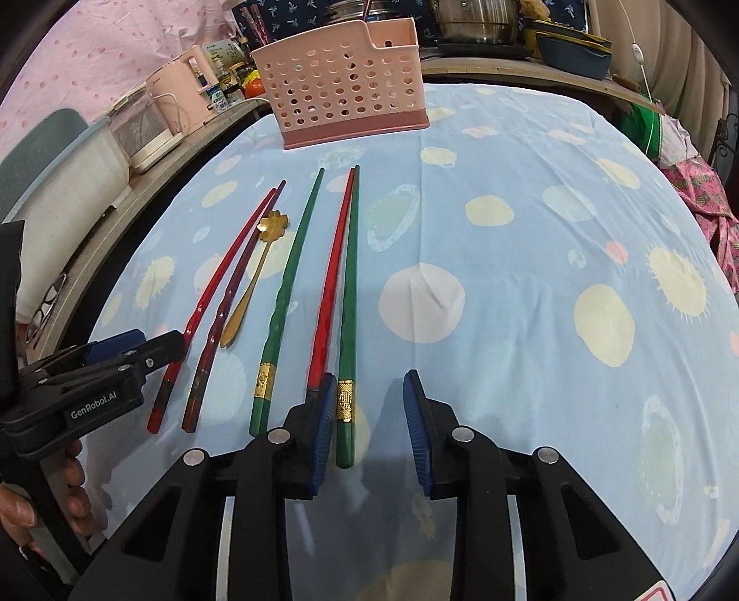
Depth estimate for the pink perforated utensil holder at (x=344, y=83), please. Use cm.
23.8 cm

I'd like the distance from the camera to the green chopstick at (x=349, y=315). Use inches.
6.0 in

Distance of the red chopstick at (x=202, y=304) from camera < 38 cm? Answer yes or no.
yes

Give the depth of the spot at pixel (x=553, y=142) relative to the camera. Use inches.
8.7 in

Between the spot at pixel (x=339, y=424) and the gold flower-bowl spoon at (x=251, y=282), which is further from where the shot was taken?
the gold flower-bowl spoon at (x=251, y=282)

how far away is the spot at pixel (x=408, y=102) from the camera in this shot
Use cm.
25.7 cm

